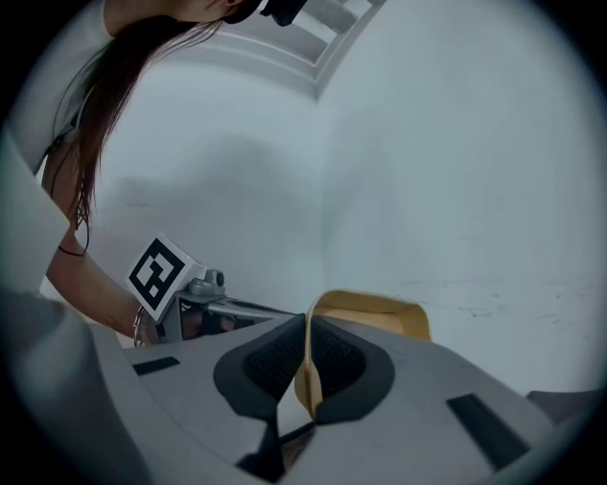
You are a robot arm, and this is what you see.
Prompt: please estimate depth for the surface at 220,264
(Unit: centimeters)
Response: Roughly 32.9 centimeters

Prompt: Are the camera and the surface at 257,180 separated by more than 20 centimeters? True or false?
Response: True

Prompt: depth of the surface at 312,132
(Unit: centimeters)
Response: Roughly 47.2 centimeters

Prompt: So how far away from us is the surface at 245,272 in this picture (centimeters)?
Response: Roughly 36.2 centimeters

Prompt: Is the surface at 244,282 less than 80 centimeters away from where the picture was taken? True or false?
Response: True

